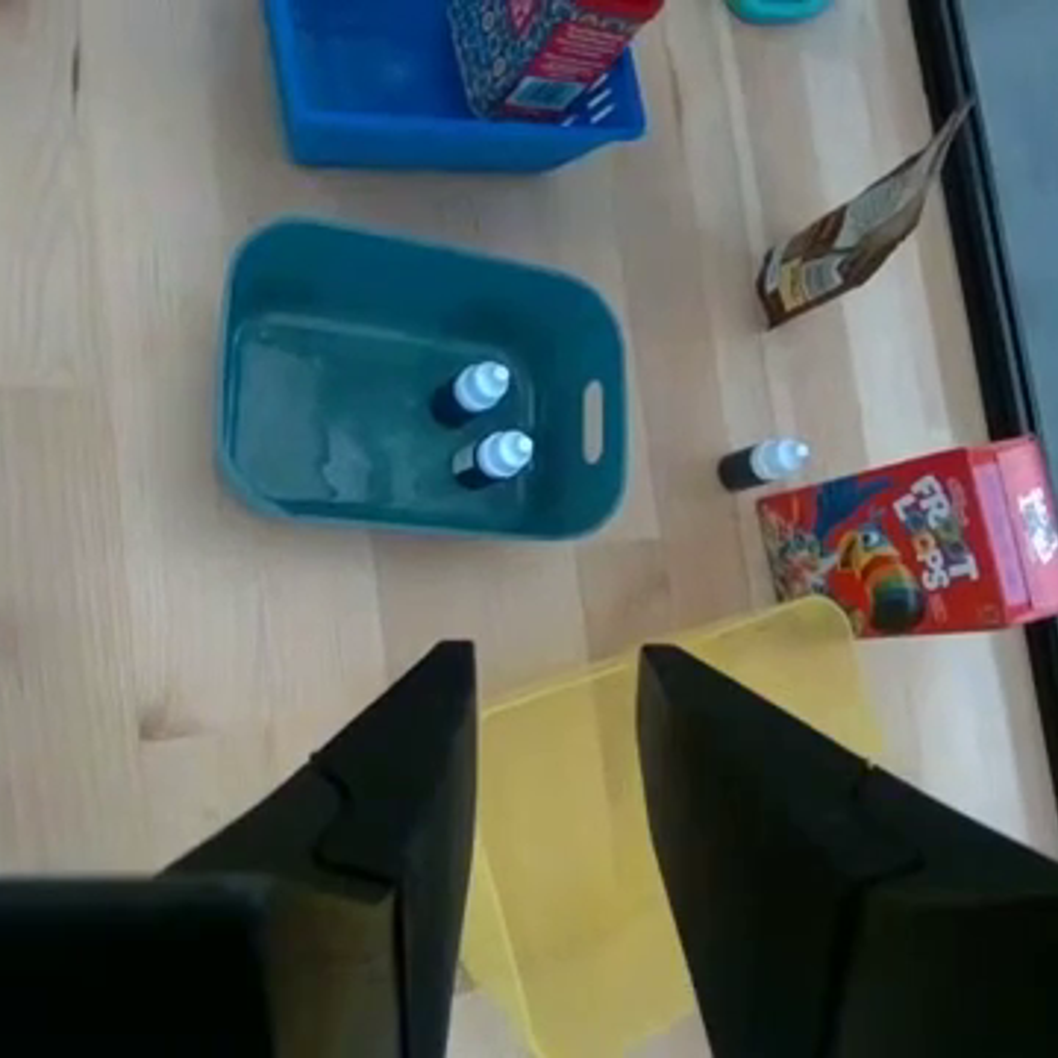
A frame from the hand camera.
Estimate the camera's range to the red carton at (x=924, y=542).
~15.2 inches.

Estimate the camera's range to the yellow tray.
~15.6 inches.

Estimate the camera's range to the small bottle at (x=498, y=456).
~14.6 inches.

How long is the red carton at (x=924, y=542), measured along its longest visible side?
~4.8 inches.

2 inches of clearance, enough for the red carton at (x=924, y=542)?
No.

